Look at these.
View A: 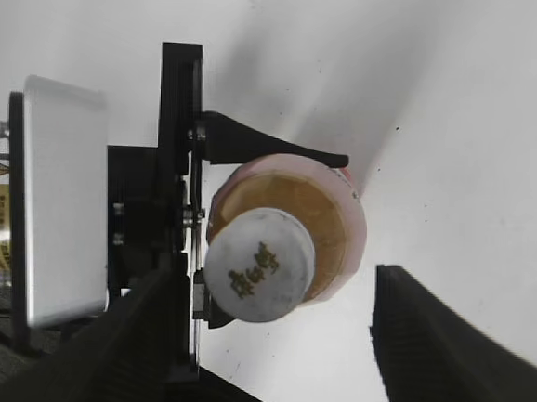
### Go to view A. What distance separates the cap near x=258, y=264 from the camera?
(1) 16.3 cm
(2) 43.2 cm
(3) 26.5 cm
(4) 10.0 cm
4

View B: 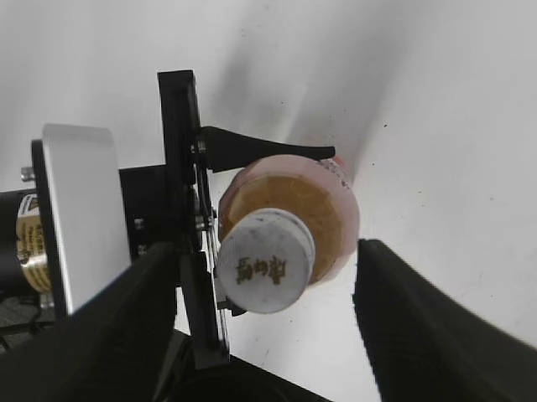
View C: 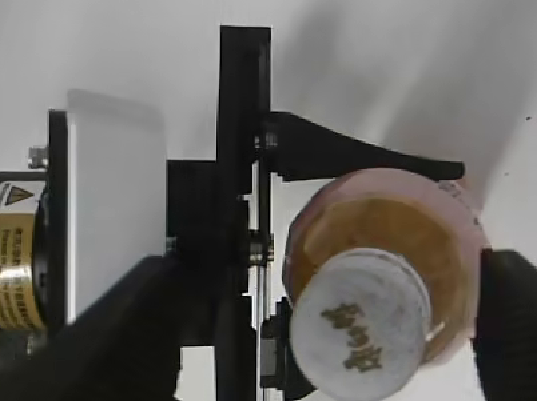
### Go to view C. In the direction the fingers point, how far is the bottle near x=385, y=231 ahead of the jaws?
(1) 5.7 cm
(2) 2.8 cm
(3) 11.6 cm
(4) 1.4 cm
2

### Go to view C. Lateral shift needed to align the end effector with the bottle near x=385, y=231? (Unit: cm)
Right by 1.3 cm.

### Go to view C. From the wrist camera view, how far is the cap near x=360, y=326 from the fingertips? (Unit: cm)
1.0 cm.

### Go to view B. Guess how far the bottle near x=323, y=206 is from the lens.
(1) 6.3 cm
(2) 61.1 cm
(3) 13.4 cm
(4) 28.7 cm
3

